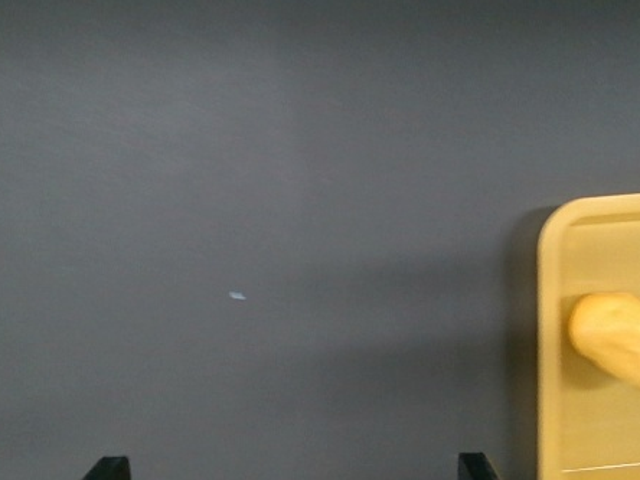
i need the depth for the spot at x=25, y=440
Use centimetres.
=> Approximately 46 cm.
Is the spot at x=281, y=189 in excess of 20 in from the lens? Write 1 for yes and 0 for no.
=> 0
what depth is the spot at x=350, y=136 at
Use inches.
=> 17 in.
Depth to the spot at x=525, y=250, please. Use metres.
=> About 0.45 m.
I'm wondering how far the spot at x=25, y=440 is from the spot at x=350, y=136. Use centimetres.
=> Around 37 cm, point to point.
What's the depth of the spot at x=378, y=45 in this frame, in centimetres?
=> I'd estimate 43 cm.
